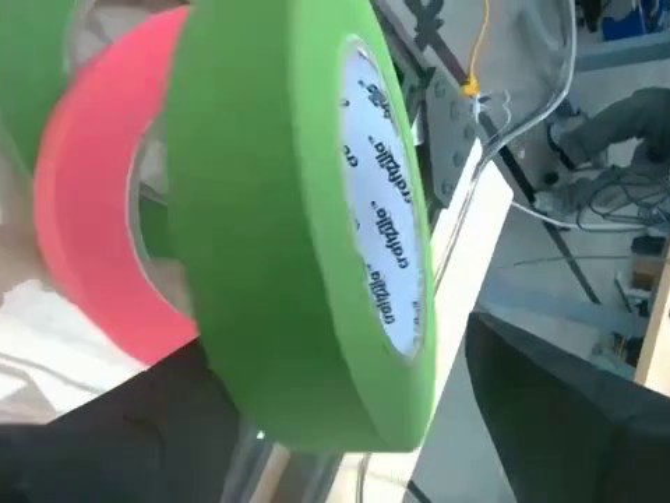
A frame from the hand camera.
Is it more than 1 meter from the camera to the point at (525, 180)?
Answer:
yes
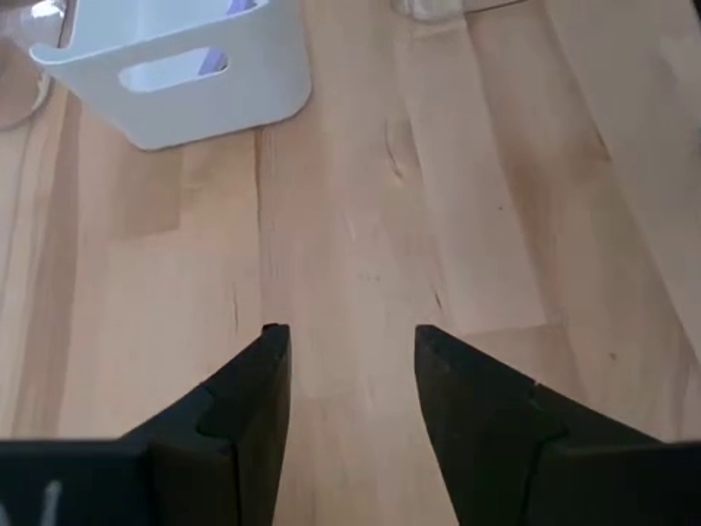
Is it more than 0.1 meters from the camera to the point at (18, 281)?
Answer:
yes
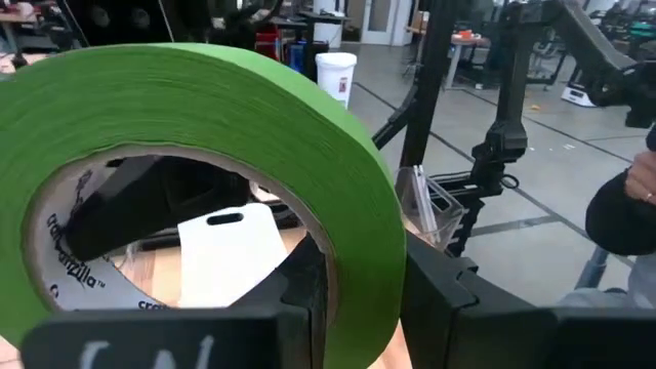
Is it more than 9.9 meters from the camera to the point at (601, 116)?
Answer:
no
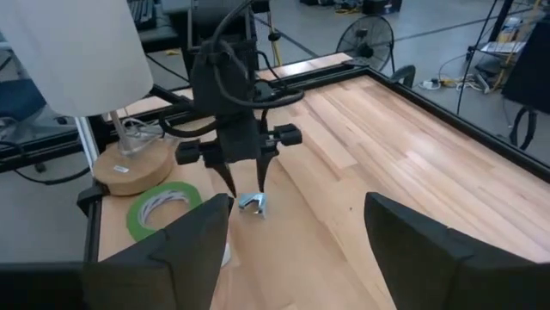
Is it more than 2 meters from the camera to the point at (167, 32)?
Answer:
no
